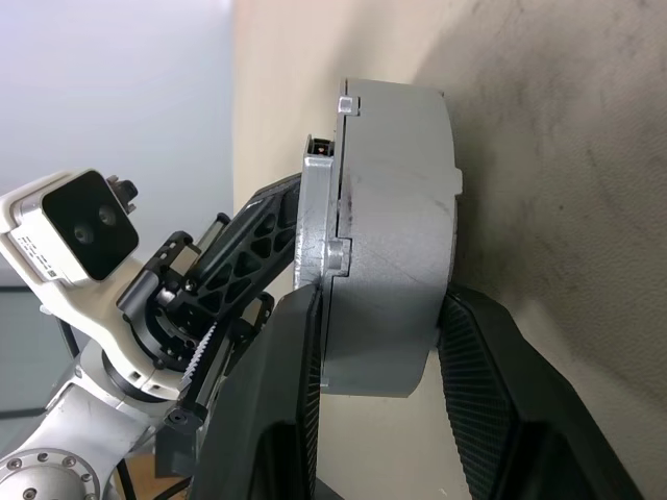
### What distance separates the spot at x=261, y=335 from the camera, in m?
About 0.072 m

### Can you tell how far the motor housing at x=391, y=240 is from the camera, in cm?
About 8.4 cm

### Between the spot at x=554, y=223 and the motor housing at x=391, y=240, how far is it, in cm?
About 4.2 cm

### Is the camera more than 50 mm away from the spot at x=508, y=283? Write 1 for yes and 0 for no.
1

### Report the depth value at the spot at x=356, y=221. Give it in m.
About 0.084 m

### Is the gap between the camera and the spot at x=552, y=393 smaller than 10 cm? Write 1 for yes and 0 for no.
1

